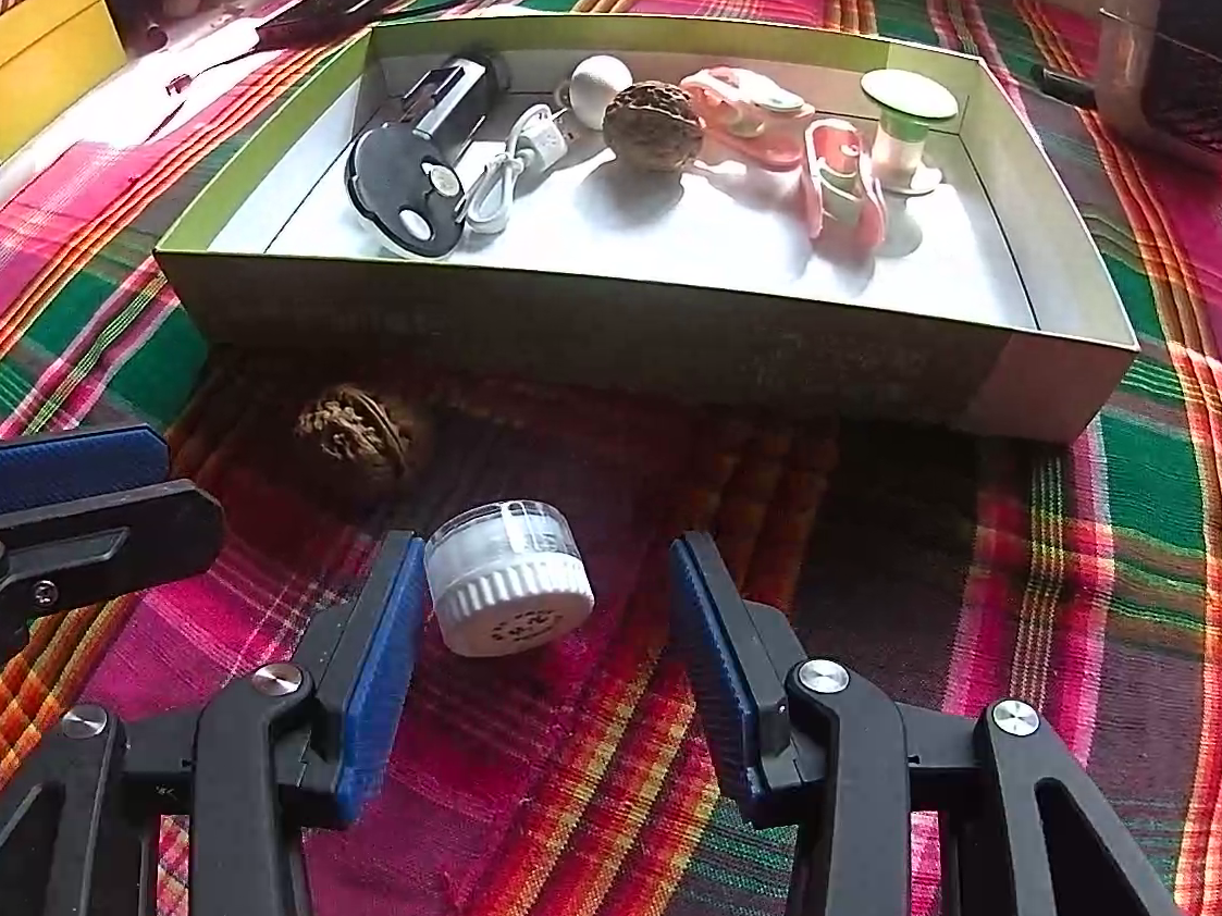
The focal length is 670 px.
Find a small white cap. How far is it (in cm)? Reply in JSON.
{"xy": [506, 578], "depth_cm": 10.3}
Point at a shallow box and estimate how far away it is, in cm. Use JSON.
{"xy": [863, 343], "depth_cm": 12.3}
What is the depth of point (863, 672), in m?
0.109
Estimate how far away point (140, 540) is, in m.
0.103
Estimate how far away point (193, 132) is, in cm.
29.1
